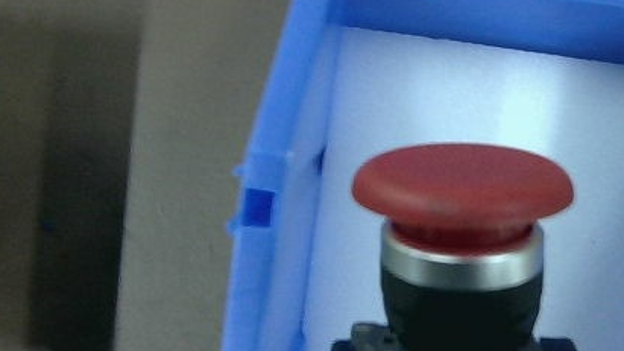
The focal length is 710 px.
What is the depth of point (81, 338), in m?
0.338
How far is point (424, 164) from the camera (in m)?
0.149
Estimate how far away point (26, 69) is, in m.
0.327
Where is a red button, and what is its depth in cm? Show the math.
Position in the image: (448, 195)
Opposite edges: (354, 196), (573, 196)
Span in the image = 573 - 354 = 219 px
Actual span ~ 4.5 cm
Depth = focal length * actual span / span in the image = 710 * 4.5 / 219 = 14.6 cm
